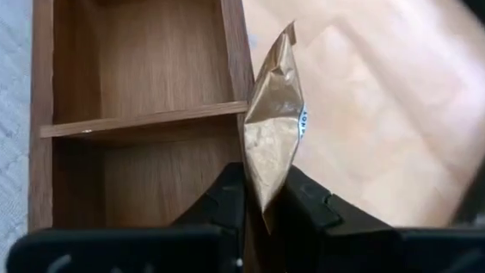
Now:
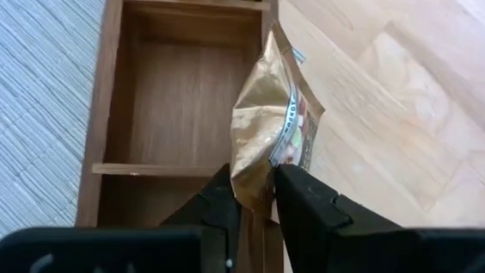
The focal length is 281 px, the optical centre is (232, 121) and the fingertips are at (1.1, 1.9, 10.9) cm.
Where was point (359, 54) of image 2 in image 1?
[308, 43]
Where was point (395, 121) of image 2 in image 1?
[336, 108]
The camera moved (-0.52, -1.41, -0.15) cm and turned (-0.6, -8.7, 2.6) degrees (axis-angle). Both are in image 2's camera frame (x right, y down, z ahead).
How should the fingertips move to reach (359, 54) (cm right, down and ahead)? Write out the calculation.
In image 1: (308, 43)
Lens distortion: small
With the camera's turn undone = (308, 43) rotated by (0.6, 8.7, -2.6) degrees = (352, 31)
Parallax in y = 31 - 54 = -23 px
Pixels from centre = 31 - 121 = -90 px
Depth = (focal length * move down - pixels from centre * move ahead) / parallax = (281 * (-1.41) - (-90) * (-0.15)) / (-23) = (-396.21 - 13.5) / (-23) = -409.71 / (-23) = 17.8 cm
Right of the camera = (x - centre x) * depth / focal length = (359 - 232) * 17.8 / 281 = 8.0 cm
Down from the camera = (y - centre y) * depth / focal length = (54 - 121) * 17.8 / 281 = -4.2 cm
Offset = (right, down, depth) - fingertips = (8.0, -4.2, 17.8) - (1.1, 1.9, 10.9) = (6.9, -6.1, 6.9) cm
Would closing now pinch that exact spot? no
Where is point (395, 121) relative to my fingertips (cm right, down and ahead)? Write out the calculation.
In image 1: (336, 108)
Lens distortion: small
With the camera's turn undone = (336, 108) rotated by (0.6, 8.7, -2.6) degrees = (387, 98)
Parallax in y = 98 - 121 = -23 px
Pixels from centre = 98 - 121 = -23 px
Depth = (focal length * move down - pixels from centre * move ahead) / parallax = (281 * (-1.41) - (-23) * (-0.15)) / (-23) = (-396.21 - 3.45) / (-23) = -399.66 / (-23) = 17.4 cm
Right of the camera = (x - centre x) * depth / focal length = (395 - 232) * 17.4 / 281 = 10.1 cm
Down from the camera = (y - centre y) * depth / focal length = (121 - 121) * 17.4 / 281 = 0.0 cm
Offset = (right, down, depth) - fingertips = (10.1, 0.0, 17.4) - (1.1, 1.9, 10.9) = (9.0, -1.9, 6.5) cm
Would closing now pinch that exact spot? no
